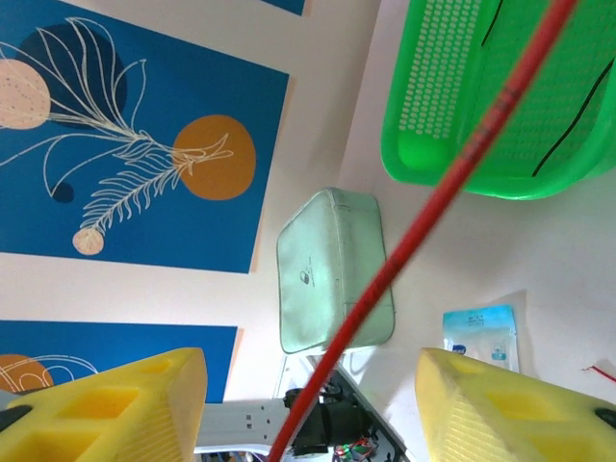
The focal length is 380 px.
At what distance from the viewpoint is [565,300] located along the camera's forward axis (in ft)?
1.14

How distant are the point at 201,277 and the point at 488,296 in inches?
21.50

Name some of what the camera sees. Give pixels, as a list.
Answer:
- red strand (433, 213)

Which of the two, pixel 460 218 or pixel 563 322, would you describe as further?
pixel 460 218

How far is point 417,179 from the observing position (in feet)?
1.35

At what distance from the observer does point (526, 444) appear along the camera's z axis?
56 mm

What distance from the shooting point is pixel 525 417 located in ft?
0.23

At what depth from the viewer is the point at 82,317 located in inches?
27.82

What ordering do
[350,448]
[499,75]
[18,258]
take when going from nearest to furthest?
[499,75] → [350,448] → [18,258]

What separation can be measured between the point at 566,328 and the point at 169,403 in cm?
38.2

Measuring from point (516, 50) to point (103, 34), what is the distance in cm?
60.7

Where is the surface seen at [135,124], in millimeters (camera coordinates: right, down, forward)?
(-299, -186, 658)

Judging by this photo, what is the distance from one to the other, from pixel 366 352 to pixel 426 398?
0.55 m

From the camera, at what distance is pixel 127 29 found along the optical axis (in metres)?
0.62

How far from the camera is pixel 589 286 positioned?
1.081ft

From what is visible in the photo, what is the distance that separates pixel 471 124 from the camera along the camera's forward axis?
0.47 metres

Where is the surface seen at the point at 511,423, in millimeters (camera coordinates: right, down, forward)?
(33, 31, 60)

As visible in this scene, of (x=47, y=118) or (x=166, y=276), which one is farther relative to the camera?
(x=166, y=276)
